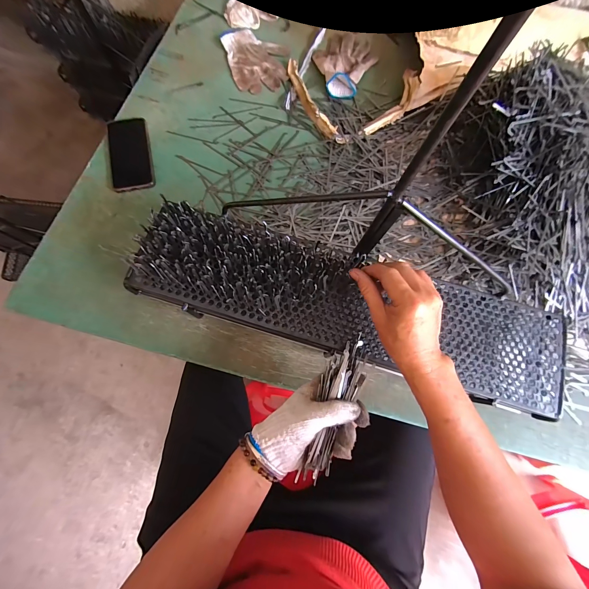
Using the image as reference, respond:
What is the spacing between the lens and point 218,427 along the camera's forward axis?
491 millimetres

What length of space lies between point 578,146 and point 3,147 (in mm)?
1942

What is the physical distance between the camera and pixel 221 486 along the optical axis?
0.29m

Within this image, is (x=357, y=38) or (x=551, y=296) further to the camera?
(x=357, y=38)

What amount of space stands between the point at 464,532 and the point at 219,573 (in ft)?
0.83

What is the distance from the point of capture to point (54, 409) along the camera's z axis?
965 millimetres

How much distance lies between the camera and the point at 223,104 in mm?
592

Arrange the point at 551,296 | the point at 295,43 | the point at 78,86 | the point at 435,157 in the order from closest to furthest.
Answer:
1. the point at 551,296
2. the point at 435,157
3. the point at 295,43
4. the point at 78,86

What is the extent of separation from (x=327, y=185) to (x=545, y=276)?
420 millimetres

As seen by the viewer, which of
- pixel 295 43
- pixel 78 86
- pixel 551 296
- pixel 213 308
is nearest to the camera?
pixel 213 308

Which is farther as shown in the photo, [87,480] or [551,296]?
[87,480]

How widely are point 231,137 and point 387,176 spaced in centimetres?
33.1

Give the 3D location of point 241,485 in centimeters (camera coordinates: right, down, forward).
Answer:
(-5.6, 20.3, 29.1)

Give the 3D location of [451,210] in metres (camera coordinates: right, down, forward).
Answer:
(0.309, -0.164, 0.539)

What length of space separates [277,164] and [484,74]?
451 millimetres

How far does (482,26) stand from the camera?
0.61m

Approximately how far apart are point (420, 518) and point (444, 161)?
0.65 meters

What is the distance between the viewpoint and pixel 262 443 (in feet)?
0.98

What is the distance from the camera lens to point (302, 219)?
0.52 meters

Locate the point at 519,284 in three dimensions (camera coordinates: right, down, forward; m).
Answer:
(0.390, -0.017, 0.474)

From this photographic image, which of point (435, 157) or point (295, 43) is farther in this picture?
point (295, 43)

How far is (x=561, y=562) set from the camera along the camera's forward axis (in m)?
0.23

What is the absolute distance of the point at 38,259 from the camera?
46.5cm
